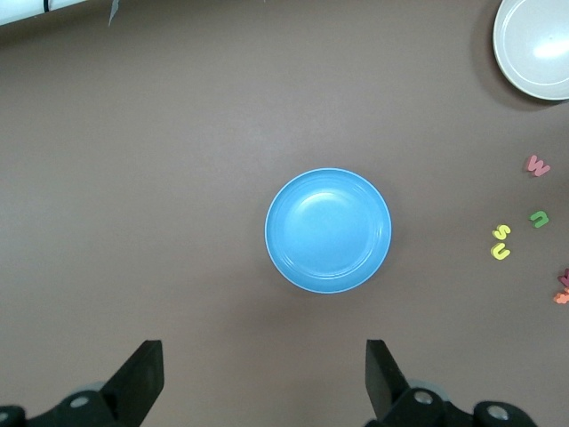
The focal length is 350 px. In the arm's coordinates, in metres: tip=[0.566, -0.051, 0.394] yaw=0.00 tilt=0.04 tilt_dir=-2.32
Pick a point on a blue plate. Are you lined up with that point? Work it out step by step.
Blue plate: pixel (328, 229)
Spot straight below the gripper: (288, 227)
Offset right in the image ≈ 0.065 m
Offset up in the image ≈ -0.006 m
Image right, in the arm's axes = (cos(yaw), sin(yaw)) = (cos(0.00), sin(0.00)) = (1.000, 0.000)
Image up, in the arm's axes = (-sin(yaw), cos(yaw)) = (0.000, 1.000)
Move = offset right × image right + offset up × image up = 0.065 × (1.000, 0.000) + (-0.006) × (0.000, 1.000) = (0.065, -0.006) m
Target = tip + move = (0.566, -0.051) + (0.065, -0.006) = (0.631, -0.057) m
Length of the move = √(0.065² + (-0.006)²) = 0.065 m
Lined up (within 0.02 m)? 0.065 ≥ 0.02, so no
